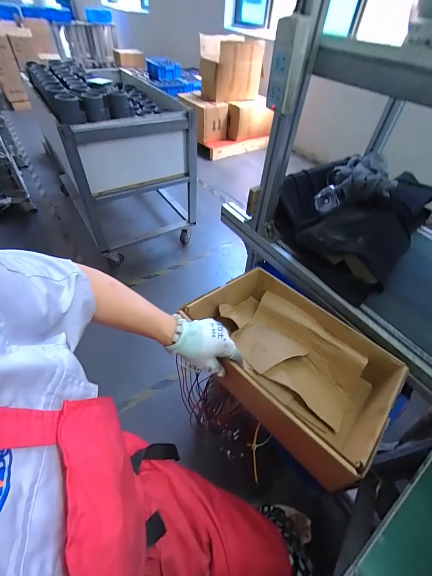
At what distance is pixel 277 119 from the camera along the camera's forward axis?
532 mm

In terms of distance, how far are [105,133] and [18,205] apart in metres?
1.112

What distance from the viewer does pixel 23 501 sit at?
166 millimetres

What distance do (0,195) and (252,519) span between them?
2.212 meters

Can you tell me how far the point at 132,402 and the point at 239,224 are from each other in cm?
83.1

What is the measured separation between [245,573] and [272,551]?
71 millimetres

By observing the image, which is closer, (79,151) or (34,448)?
(34,448)

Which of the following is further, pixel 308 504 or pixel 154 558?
pixel 308 504

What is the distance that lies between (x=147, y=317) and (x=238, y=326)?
0.747 feet

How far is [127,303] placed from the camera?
0.394m

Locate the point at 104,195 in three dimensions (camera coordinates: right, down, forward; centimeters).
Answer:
(-55.8, -46.6, 132.5)

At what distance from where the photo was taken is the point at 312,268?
688 millimetres

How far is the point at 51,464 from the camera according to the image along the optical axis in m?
0.190

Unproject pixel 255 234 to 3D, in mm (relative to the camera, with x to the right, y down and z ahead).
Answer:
(114, -154, 755)

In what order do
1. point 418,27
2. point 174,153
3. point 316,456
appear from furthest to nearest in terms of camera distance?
1. point 174,153
2. point 418,27
3. point 316,456

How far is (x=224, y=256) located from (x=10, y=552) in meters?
1.590

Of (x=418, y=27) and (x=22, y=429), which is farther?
(x=418, y=27)

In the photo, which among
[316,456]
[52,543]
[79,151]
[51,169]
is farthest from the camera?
[51,169]

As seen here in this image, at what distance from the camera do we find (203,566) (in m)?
0.379

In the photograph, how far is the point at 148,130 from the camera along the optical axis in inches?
50.82

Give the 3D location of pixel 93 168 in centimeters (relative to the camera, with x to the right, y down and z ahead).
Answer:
(-57.4, -55.8, 123.3)

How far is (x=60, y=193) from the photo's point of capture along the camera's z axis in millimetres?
2142

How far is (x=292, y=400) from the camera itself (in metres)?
0.485
